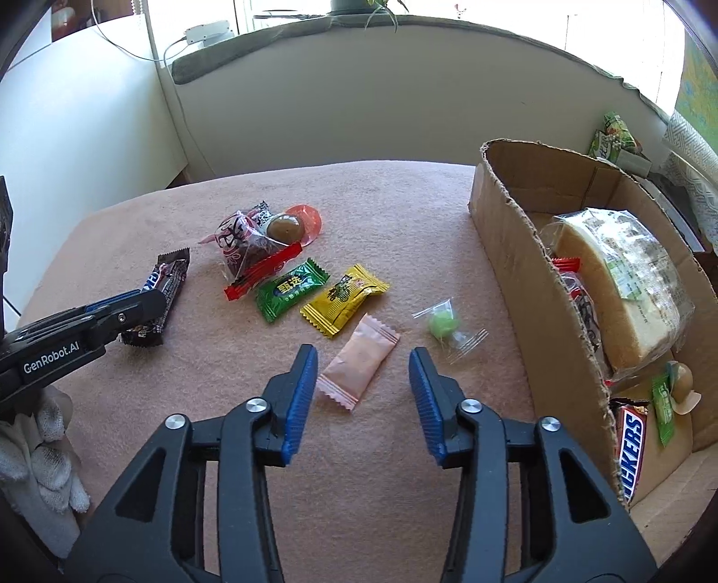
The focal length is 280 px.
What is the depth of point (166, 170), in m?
0.56
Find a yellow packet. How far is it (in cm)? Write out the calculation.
Location: (344, 298)
Endpoints: (313, 326), (372, 275)
Span in the image = sqrt((372 - 313)**2 + (326 - 275)**2) = 78 px
True span ~ 4.5 cm
Depth = focal length * true span / span in the image = 280 * 4.5 / 78 = 16.2 cm
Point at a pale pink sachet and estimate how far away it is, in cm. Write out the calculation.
Location: (359, 363)
Endpoints: (340, 350), (375, 373)
Span in the image = sqrt((375 - 340)**2 + (373 - 350)**2) = 42 px
True span ~ 2.1 cm
Depth = focal length * true span / span in the image = 280 * 2.1 / 42 = 14.0 cm
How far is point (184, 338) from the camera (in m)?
0.15
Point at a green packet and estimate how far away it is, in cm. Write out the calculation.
Location: (291, 290)
Endpoints: (259, 309), (319, 265)
Span in the image = sqrt((319 - 259)**2 + (309 - 265)**2) = 74 px
True span ~ 4.7 cm
Depth = focal length * true span / span in the image = 280 * 4.7 / 74 = 17.8 cm
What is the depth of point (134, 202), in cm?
27.5
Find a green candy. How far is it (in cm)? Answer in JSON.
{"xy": [442, 324], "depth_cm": 13.3}
